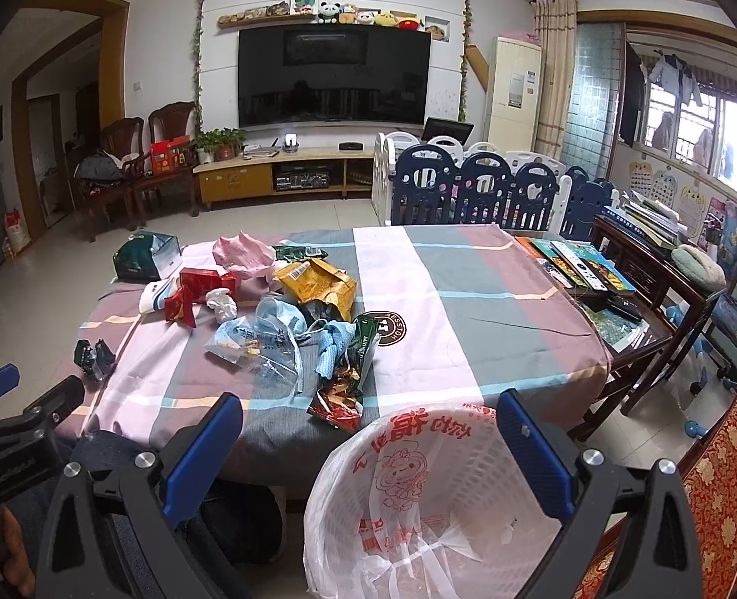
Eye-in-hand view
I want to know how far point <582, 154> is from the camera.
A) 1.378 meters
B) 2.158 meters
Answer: B) 2.158 meters
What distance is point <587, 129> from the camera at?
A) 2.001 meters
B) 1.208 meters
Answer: A) 2.001 meters
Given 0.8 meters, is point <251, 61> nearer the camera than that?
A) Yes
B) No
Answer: B) No
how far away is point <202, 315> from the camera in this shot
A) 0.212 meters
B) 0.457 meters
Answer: B) 0.457 meters
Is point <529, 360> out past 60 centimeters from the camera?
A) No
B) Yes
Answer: A) No
